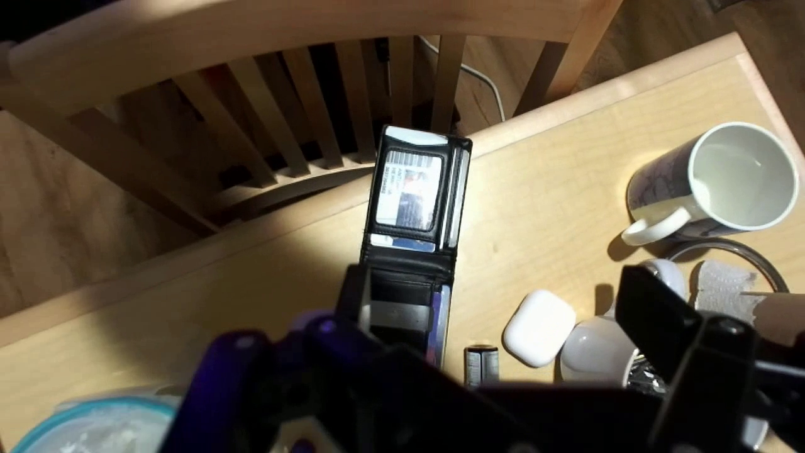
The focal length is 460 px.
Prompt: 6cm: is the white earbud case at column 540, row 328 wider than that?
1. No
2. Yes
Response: 1. No

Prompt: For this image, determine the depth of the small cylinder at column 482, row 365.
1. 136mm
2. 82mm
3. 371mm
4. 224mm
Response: 3. 371mm

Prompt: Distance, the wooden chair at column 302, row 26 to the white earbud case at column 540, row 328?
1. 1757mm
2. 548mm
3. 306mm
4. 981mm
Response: 3. 306mm

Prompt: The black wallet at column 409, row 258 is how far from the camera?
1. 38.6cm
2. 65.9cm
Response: 1. 38.6cm

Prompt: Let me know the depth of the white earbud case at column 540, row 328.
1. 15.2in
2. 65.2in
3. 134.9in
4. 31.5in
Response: 1. 15.2in

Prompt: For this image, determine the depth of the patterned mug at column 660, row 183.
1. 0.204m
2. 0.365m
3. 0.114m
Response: 2. 0.365m

